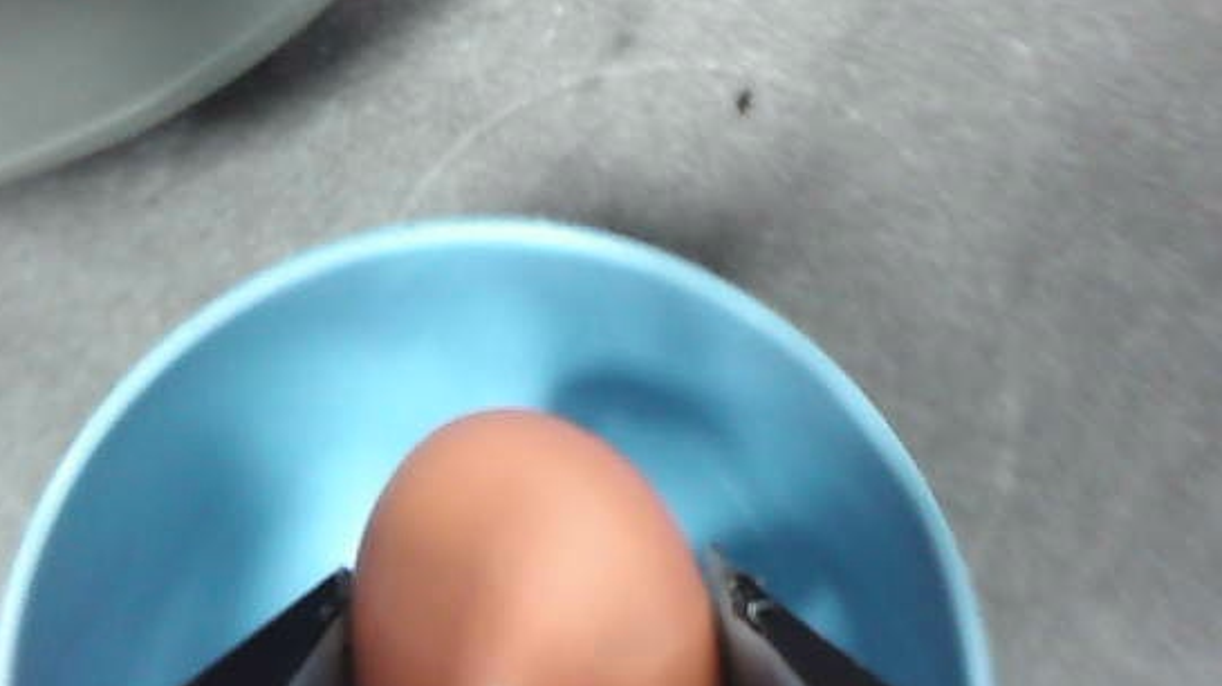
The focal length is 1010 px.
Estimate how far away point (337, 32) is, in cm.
18.8
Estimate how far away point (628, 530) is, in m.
0.107
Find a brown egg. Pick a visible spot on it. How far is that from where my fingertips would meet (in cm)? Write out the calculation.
Where the fingertips would meet: at (539, 597), depth ~ 13.4 cm
Brown egg: at (539, 664), depth ~ 9.7 cm
Ahead = object depth - fingertip depth = 9.7 - 13.4 = -3.7 cm
Right of the fingertips ~ 0.0 cm
Down from the fingertips ~ -0.1 cm
Total distance = sqrt(ahead**2 + right**2 + down**2) = sqrt((-3.7)**2 + 0.0**2 + (-0.1)**2) = 3.7 cm
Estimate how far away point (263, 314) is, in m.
0.130
